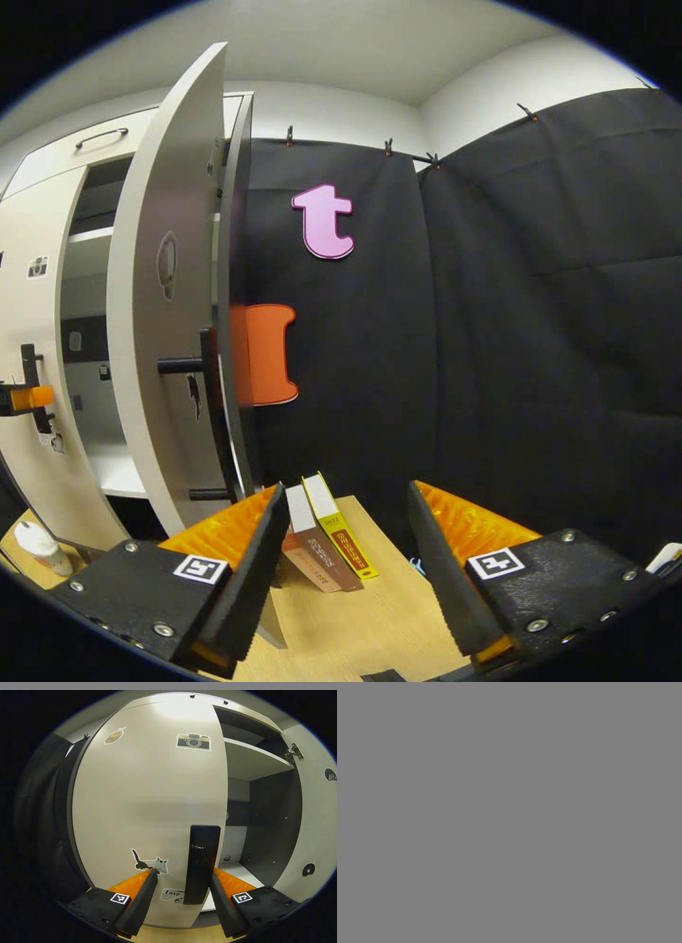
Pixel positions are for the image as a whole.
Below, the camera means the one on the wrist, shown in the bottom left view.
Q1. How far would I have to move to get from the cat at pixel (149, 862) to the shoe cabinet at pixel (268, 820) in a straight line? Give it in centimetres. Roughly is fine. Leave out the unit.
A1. 40

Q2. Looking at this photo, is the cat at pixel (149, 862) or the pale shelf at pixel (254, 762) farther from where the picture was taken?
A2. pale shelf

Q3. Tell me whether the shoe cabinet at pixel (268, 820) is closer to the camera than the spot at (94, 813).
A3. no

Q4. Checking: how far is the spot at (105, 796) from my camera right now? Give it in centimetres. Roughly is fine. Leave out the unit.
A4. 15

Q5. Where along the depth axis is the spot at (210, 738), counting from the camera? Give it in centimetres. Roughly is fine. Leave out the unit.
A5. 13

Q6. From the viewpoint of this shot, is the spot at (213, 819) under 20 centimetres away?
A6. yes

